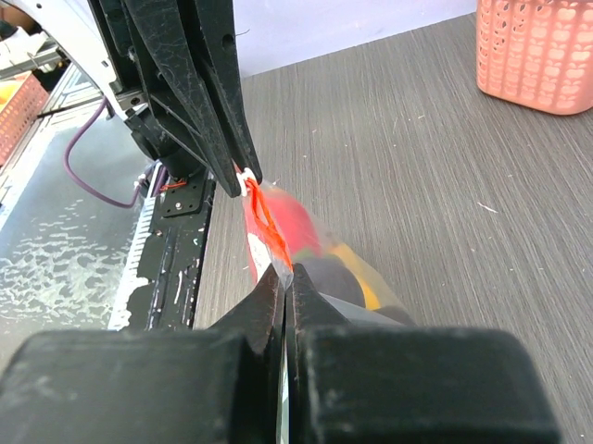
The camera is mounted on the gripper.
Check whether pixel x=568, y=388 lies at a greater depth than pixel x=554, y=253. No
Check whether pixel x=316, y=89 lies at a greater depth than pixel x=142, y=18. Yes
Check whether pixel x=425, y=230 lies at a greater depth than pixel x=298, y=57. No
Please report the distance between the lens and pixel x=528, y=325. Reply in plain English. Estimated at 34.8 cm.
